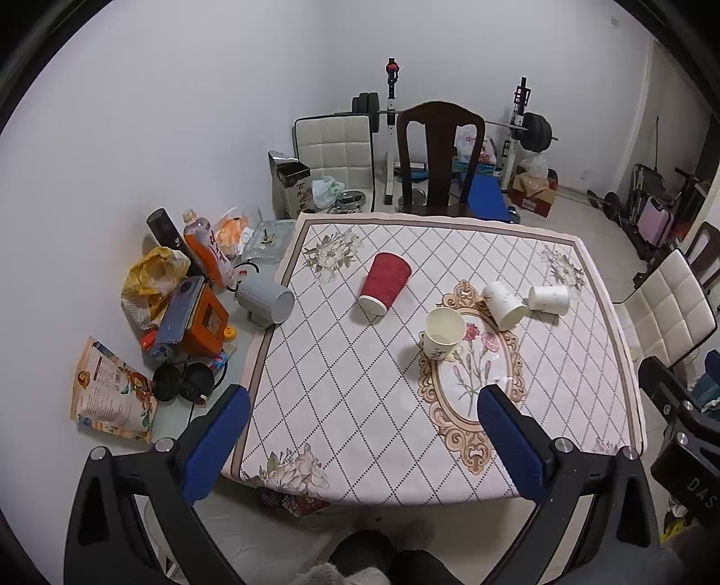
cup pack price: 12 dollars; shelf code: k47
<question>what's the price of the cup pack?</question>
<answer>12 dollars</answer>
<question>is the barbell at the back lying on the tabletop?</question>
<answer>no, it's on a rack</answer>
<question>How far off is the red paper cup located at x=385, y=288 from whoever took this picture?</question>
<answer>52.0 centimetres</answer>
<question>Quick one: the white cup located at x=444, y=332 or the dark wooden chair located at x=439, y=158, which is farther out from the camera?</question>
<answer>the dark wooden chair</answer>
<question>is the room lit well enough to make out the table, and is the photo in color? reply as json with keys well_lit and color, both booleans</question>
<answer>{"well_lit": true, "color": true}</answer>
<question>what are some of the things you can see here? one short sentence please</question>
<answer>there's a table with a patterned cloth, some cups, a few chairs, a barbell and two robot arms.</answer>
